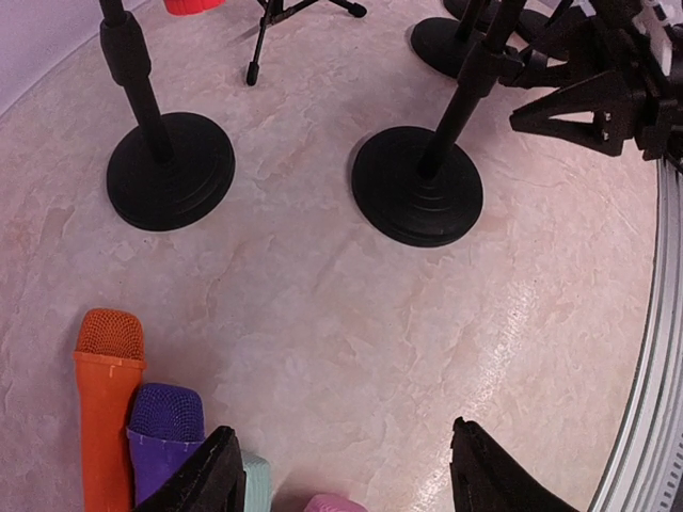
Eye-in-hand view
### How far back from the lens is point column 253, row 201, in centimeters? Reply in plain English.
The distance between the lens and point column 253, row 201 is 28.4 cm.

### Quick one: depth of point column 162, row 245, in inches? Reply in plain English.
From the lens, point column 162, row 245 is about 10.2 in away.

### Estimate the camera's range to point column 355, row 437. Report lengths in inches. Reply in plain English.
The estimated depth of point column 355, row 437 from the camera is 9.0 in.

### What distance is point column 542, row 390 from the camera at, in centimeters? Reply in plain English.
The depth of point column 542, row 390 is 25.7 cm.

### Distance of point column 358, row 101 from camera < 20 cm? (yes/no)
No.

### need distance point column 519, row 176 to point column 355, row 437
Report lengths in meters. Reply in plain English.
In the real scene, point column 519, row 176 and point column 355, row 437 are separated by 0.276 m, point to point.

